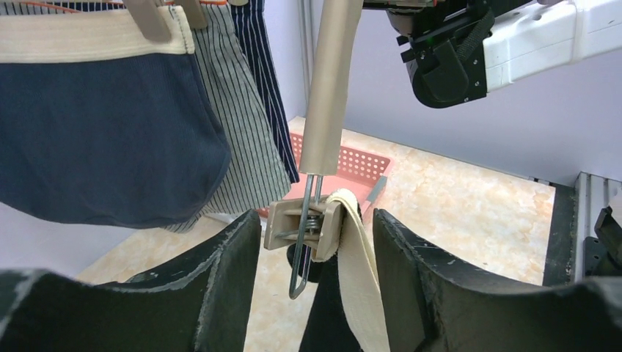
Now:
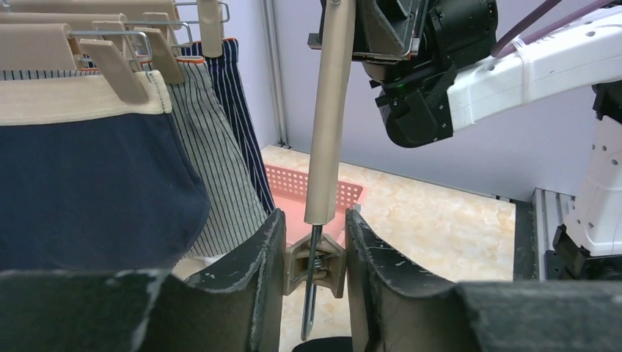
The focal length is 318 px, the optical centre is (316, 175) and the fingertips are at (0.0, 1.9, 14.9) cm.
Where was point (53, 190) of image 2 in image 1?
[83, 131]
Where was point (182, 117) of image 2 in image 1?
[205, 66]
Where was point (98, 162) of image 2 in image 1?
[124, 104]
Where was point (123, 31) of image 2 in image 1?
out of view
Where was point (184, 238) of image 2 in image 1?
[205, 186]
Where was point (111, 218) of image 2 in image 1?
[137, 162]
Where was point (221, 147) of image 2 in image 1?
[243, 98]
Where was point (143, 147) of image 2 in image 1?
[166, 89]
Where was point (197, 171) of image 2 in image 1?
[219, 122]
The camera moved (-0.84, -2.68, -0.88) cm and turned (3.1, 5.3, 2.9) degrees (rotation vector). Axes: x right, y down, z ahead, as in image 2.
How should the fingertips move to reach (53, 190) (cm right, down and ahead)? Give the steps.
Same point in image 1: (83, 131)
Lens distortion: small
Without the rotation = (83, 131) rotated by (-3.1, -5.3, -2.9) degrees = (34, 159)
Parallax in y = 159 - 190 = -31 px
Pixels from centre = 159 - 175 = -16 px
Depth = (focal length * move down - pixels from centre * move ahead) / parallax = (318 * (-2.68) - (-16) * (-0.88)) / (-31) = (-852.24 - 14.08) / (-31) = -866.32 / (-31) = 27.9 cm
Right of the camera ≈ -23.4 cm
Down from the camera ≈ 1.3 cm
From the fingertips = (right, down, depth) - fingertips = (-23.4, 1.3, 27.9) - (0.0, 1.9, 14.9) = (-23.4, -0.6, 13.0) cm
Between the fingers? no
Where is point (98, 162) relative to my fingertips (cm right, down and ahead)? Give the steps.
Same point in image 1: (124, 104)
Lens distortion: small
Without the rotation = (124, 104) rotated by (-3.1, -5.3, -2.9) degrees = (80, 129)
Parallax in y = 129 - 162 = -33 px
Pixels from centre = 129 - 175 = -46 px
Depth = (focal length * move down - pixels from centre * move ahead) / parallax = (318 * (-2.68) - (-46) * (-0.88)) / (-33) = (-852.24 - 40.48) / (-33) = -892.72 / (-33) = 27.1 cm
Right of the camera ≈ -18.8 cm
Down from the camera ≈ -1.2 cm
From the fingertips = (right, down, depth) - fingertips = (-18.8, -1.2, 27.1) - (0.0, 1.9, 14.9) = (-18.8, -3.1, 12.2) cm
Between the fingers? no
